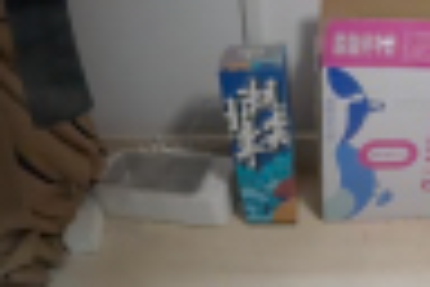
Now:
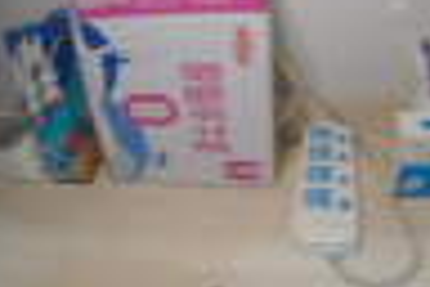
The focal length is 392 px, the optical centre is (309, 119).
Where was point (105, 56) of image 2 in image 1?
[354, 103]
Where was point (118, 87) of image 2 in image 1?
[361, 133]
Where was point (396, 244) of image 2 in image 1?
out of view
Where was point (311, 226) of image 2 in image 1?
out of view
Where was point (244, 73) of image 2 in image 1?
out of view
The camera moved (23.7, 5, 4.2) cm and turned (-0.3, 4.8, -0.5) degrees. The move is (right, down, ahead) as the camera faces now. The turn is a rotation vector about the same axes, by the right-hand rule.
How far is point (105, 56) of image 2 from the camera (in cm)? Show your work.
In image 1: (354, 103)
Lens distortion: too large to triangulate
Depth ≈ 38.3 cm
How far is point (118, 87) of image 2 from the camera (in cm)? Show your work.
In image 1: (361, 133)
Lens distortion: too large to triangulate
Depth ≈ 40.4 cm
